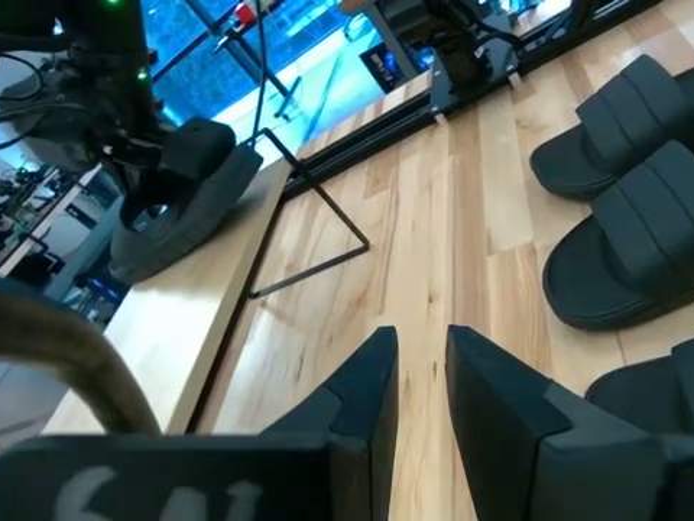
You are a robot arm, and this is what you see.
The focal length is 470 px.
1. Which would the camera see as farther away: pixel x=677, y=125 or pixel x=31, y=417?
Pixel x=31, y=417.
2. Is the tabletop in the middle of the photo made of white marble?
No, it has a light wood surface with visible grain.
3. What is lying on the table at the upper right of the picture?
Black slide sandals are lying there.
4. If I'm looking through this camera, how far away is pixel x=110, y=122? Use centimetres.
Approx. 37.3 centimeters.
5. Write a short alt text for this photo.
A gripper's view of a workbench in a robotics workspace, with footwear and a bent metal wire frame around it.
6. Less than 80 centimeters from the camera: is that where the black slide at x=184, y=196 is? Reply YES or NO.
YES.
